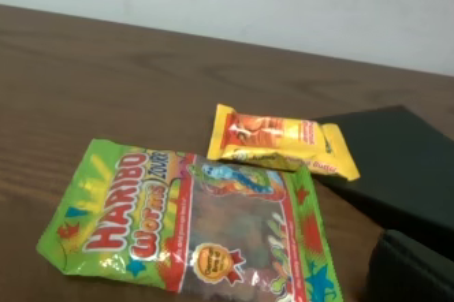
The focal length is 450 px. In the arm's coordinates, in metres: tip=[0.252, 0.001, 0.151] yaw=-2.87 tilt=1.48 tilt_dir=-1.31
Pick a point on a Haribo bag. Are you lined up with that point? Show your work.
Haribo bag: pixel (192, 226)
Where the gripper would land if lowered straight down: below the picture
Offset right in the picture ~ 0.042 m
Offset up in the picture ~ 0.144 m
Picture right, in the arm's axes = (cos(yaw), sin(yaw)) = (cos(-2.87), sin(-2.87)) = (-0.963, -0.268)
Picture up, in the arm's axes = (-sin(yaw), cos(yaw)) = (0.268, -0.963)
Move = offset right * picture right + offset up * picture up = 0.042 * (-0.963, -0.268) + 0.144 * (0.268, -0.963) = (-0.002, -0.150) m
Target = tip + move = (0.252, 0.001) + (-0.002, -0.150) = (0.250, -0.149) m
Distance to move = sqrt((-0.002)**2 + (-0.150)**2) = 0.150 m
Lined up (within 0.02 m)? 0.150 >= 0.02, so no
